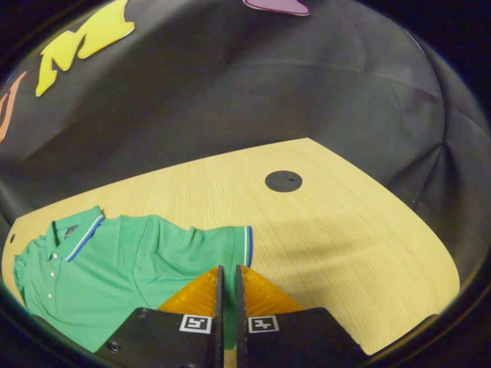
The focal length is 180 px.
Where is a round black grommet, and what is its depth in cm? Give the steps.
Position in the image: (283, 180)
Edges: (265, 181), (302, 181)
Size in pixels = 302 - 265 = 37 px
Physical size ≈ 6.1 cm
Depth = focal length · physical size / size in pixels = 180 · 6.1 / 37 = 29.7 cm
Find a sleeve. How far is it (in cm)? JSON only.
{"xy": [230, 245], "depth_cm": 18.0}
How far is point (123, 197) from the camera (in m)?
0.310
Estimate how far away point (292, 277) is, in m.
0.146
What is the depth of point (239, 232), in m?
0.194
